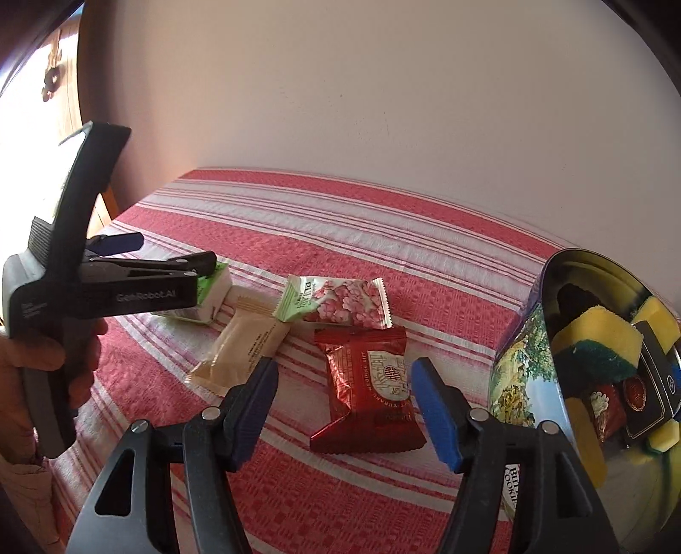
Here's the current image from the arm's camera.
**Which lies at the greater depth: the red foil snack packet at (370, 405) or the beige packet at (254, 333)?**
beige packet

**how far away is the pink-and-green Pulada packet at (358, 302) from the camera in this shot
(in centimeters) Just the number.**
17.6

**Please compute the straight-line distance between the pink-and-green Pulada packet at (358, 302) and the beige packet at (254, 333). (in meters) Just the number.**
0.070

